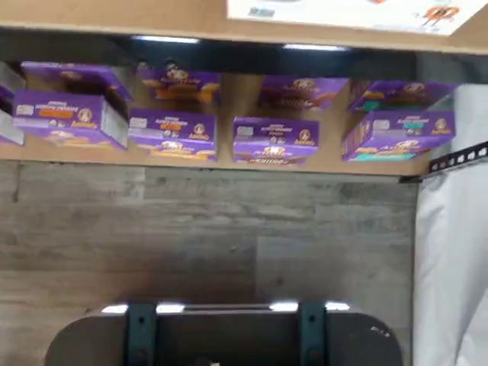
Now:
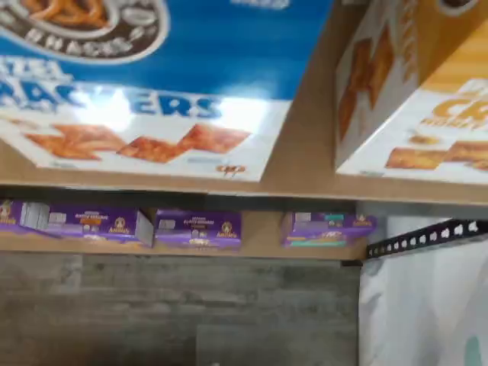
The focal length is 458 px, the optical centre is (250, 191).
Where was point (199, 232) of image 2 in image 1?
[277, 140]
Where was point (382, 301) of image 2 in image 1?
[443, 214]
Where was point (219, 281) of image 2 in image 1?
[277, 196]
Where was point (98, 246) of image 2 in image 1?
[162, 159]
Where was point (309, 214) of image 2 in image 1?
[387, 122]
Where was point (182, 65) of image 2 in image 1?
out of view
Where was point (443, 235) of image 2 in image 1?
out of view
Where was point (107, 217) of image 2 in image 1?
[186, 123]
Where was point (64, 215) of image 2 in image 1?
[145, 120]
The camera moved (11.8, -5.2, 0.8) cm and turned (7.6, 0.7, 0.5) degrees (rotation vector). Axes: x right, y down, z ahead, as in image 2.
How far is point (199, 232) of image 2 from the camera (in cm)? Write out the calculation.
In image 1: (277, 140)
Lens distortion: small
Without the rotation = (277, 140) rotated by (-7.6, -0.7, -0.5) degrees = (271, 201)
Disparity in x = 271 − 199 = 72 px
Pixels from centre = 271 − 250 = 21 px
Depth = (focal length × move right − pixels from centre × move ahead) ÷ disparity = (458 × 11.8 − 21 × 0.8) ÷ 72 = (5404.4 − 16.8) ÷ 72 = 5387.6 ÷ 72 = 74.8 cm
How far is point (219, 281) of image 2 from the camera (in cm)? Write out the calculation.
In image 1: (277, 196)
Lens distortion: small
Without the rotation = (277, 196) rotated by (-7.6, -0.7, -0.5) degrees = (272, 257)
Disparity in x = 272 − 219 = 53 px
Pixels from centre = 272 − 250 = 22 px
Depth = (focal length × move right − pixels from centre × move ahead) ÷ disparity = (458 × 11.8 − 22 × 0.8) ÷ 53 = (5404.4 − 17.6) ÷ 53 = 5386.8 ÷ 53 = 101.6 cm
